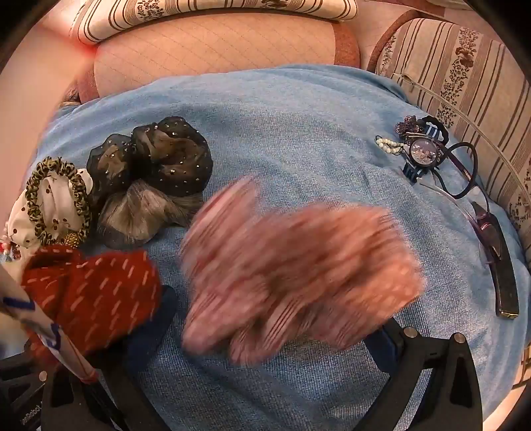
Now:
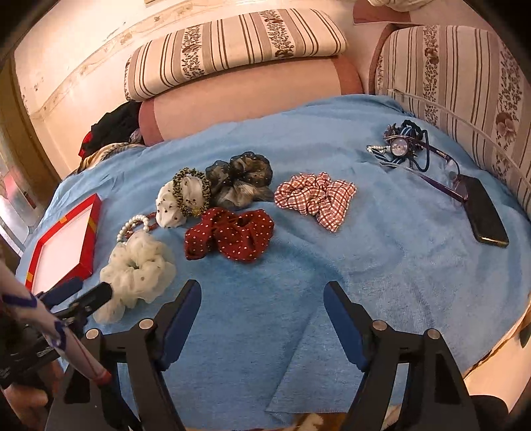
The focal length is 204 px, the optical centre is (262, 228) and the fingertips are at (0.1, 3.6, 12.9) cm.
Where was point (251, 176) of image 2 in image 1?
[165, 173]
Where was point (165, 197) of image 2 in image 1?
[17, 225]
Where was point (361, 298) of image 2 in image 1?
out of view
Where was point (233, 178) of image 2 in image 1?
[131, 175]
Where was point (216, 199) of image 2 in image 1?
[99, 219]
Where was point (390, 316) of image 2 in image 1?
out of view
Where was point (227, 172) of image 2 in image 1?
[123, 161]
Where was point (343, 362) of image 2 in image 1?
out of view
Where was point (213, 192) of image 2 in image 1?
[95, 202]
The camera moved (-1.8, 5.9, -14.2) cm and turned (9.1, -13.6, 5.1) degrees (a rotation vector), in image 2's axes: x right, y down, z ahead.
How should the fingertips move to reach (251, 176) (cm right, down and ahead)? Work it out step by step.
Same point in image 1: (165, 173)
Lens distortion: significant, but it mostly cancels in the depth
Corrected for the turn = (165, 173) rotated by (-9.1, 13.6, -5.1) degrees = (218, 215)
Parallax in y = 215 - 176 = 39 px
Pixels from centre = 215 - 228 = -13 px
Depth = (focal length · move down - pixels from centre · move ahead) / parallax = (204 · 5.9 - (-13) · (-14.2)) / 39 = (1203.6 - 184.6) / 39 = 1019 / 39 = 26.1 cm
Right of the camera ≈ -1.4 cm
Down from the camera ≈ -6.9 cm
Offset = (right, down, depth) - fingertips = (-1.4, -6.9, 26.1) - (0.1, 3.6, 12.9) = (-1.5, -10.5, 13.2) cm
If I closed now, would that point be between the fingertips? no
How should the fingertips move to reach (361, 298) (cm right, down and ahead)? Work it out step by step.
Same point in image 1: out of view, so can't triangulate
Depth by eye ≈ 15.3 cm
Right of the camera ≈ 8.5 cm
Down from the camera ≈ 6.0 cm
Offset = (right, down, depth) - fingertips = (8.5, 6.0, 15.3) - (0.1, 3.6, 12.9) = (8.4, 2.4, 2.4) cm
If I closed now, would that point be between the fingertips? no
